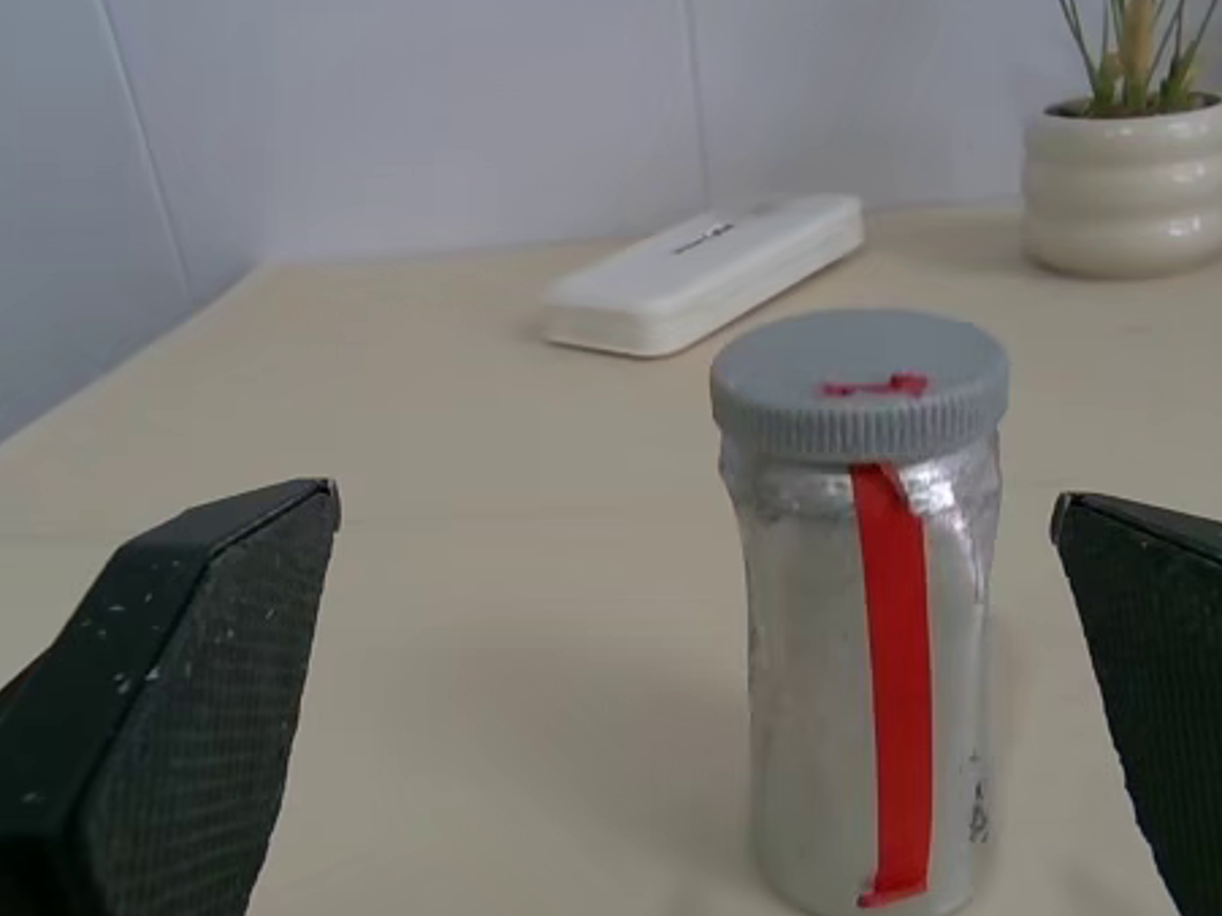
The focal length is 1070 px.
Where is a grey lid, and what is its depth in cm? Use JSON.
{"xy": [822, 386], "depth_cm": 18.6}
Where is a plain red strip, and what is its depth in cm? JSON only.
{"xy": [892, 540], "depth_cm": 18.2}
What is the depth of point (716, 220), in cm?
67.5
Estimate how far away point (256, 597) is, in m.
0.08
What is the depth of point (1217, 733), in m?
0.07
